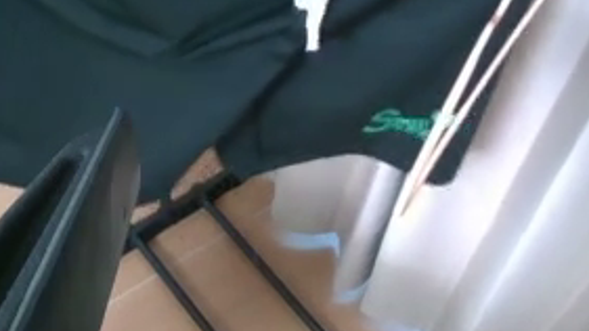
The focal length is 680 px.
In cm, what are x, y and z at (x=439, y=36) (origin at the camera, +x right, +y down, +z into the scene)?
(13.3, -11.9, 62.1)

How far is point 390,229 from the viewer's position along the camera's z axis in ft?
3.520

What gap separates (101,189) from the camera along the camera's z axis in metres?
0.150

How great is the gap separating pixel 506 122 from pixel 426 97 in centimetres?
17.3

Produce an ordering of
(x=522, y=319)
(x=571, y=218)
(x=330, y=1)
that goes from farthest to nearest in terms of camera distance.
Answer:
(x=522, y=319), (x=571, y=218), (x=330, y=1)

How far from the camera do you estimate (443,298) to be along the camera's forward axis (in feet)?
3.862

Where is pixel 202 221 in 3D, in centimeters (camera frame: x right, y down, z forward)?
(-19.7, 12.1, 147.3)

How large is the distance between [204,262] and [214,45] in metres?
0.872

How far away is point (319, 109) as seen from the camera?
0.678 metres

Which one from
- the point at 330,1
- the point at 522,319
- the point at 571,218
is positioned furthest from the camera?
the point at 522,319

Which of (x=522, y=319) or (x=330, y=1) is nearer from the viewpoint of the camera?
(x=330, y=1)

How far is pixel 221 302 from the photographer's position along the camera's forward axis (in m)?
1.359

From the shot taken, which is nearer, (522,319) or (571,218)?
(571,218)

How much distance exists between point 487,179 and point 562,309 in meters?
0.220

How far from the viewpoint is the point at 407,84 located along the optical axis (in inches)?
26.24

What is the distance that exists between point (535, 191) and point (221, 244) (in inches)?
31.52

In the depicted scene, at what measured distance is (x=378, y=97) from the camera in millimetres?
678

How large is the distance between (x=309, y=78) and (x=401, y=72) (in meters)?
0.089

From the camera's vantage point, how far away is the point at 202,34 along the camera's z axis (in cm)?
60.0

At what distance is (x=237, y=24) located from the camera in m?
0.589

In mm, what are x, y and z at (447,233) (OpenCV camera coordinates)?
(234, 105, 1026)

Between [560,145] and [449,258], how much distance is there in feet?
1.339
